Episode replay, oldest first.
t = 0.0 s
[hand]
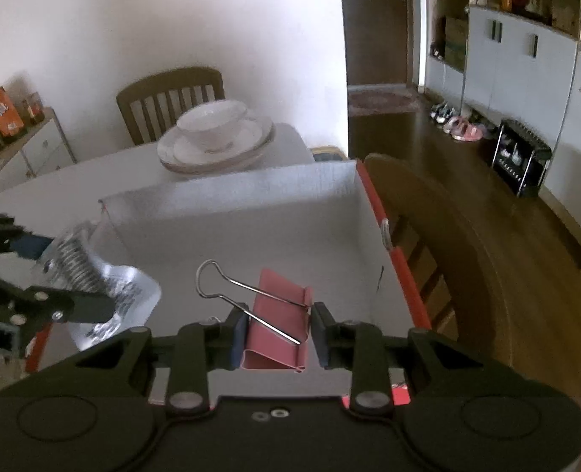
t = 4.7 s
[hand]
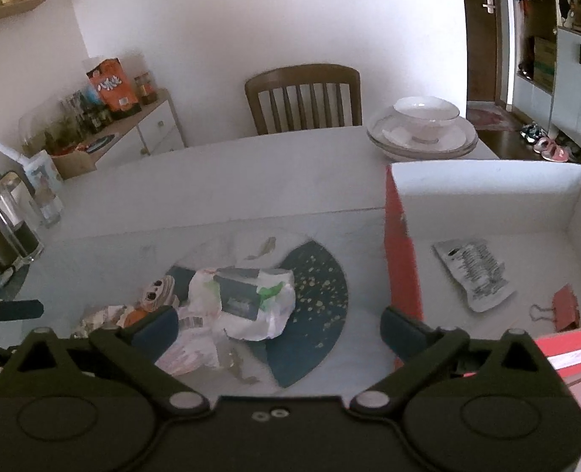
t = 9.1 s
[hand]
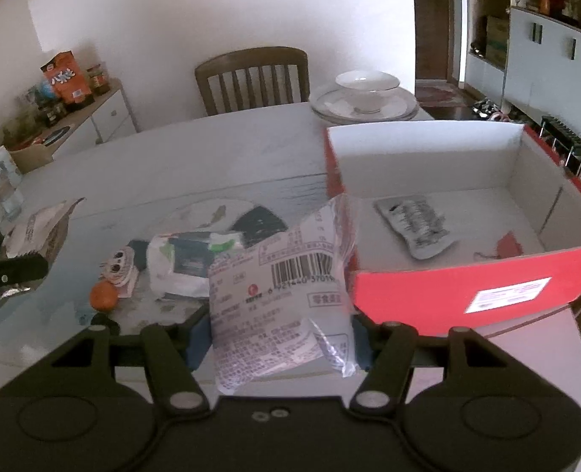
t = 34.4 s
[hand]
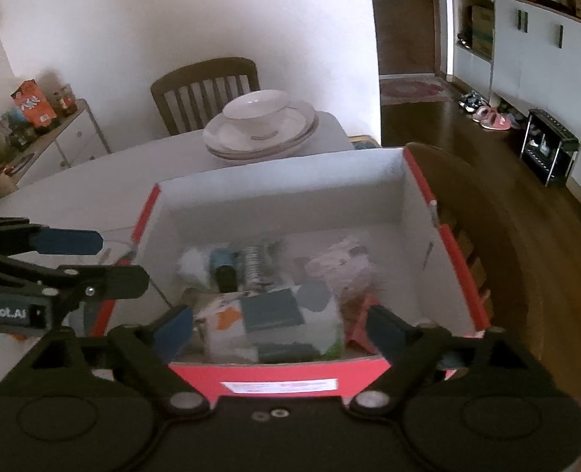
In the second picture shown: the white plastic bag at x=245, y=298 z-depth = 30.1 centimetres
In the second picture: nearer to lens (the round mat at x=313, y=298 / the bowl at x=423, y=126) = The round mat
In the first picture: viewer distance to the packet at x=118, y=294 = 16.2 centimetres
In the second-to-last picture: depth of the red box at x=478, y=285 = 20.2 centimetres
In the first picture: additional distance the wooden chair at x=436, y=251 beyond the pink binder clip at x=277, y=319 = 24.0 centimetres
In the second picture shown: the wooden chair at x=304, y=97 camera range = 118.8 centimetres
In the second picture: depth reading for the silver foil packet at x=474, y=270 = 29.5 centimetres
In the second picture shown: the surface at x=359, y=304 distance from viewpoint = 32.0 centimetres
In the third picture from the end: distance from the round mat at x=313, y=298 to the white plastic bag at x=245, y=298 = 7.8 centimetres
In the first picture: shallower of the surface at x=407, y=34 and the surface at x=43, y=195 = The surface at x=43, y=195
